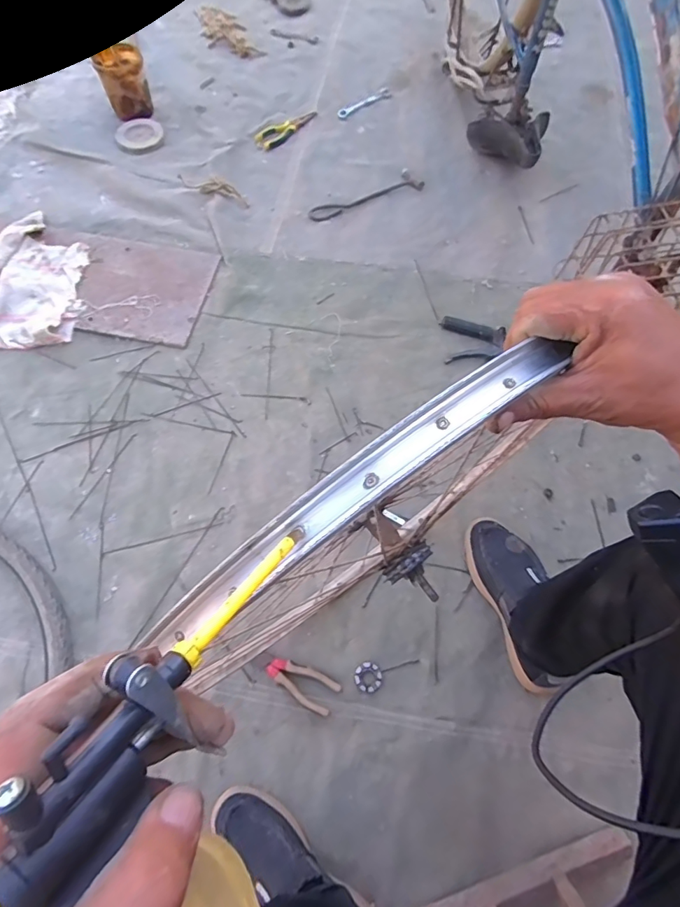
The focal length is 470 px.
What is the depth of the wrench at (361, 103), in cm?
136.7
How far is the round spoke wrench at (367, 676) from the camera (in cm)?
72.9
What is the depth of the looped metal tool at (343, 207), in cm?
117.3
